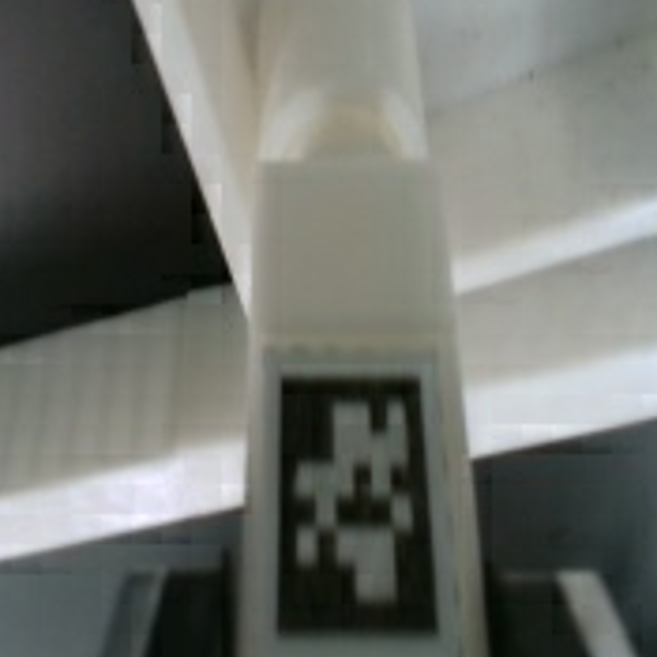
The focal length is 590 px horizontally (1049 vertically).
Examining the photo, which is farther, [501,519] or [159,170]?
[501,519]

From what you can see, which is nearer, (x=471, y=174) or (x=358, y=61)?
(x=358, y=61)

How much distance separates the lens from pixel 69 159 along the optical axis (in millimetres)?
146

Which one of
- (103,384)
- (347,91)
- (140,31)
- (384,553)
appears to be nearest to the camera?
(384,553)

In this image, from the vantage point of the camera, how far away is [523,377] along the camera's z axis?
0.148 meters

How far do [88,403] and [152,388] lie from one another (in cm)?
1.9

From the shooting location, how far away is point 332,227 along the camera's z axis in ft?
0.261

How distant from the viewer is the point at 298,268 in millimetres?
77

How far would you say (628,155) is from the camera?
4.89 inches

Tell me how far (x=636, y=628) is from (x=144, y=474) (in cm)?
28.7

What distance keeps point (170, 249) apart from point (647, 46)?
12.1 cm

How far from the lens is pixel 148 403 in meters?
0.165

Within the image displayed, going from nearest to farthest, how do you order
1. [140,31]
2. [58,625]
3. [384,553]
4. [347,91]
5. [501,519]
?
[384,553] < [347,91] < [140,31] < [501,519] < [58,625]

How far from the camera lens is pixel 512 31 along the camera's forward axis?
0.433ft

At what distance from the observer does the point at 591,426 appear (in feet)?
0.522

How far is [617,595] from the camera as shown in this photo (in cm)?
30.8

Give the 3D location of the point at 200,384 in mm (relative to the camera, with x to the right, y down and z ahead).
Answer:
(-35, 9, 163)

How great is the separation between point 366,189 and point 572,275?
81mm

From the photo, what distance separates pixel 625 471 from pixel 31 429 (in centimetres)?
21.7

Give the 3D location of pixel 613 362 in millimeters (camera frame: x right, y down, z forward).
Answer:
(70, 5, 147)

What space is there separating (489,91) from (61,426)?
12.6 centimetres

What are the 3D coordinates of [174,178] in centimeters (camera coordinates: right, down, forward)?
(-3.9, -2.2, 15.0)

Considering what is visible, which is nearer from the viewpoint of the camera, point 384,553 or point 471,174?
point 384,553
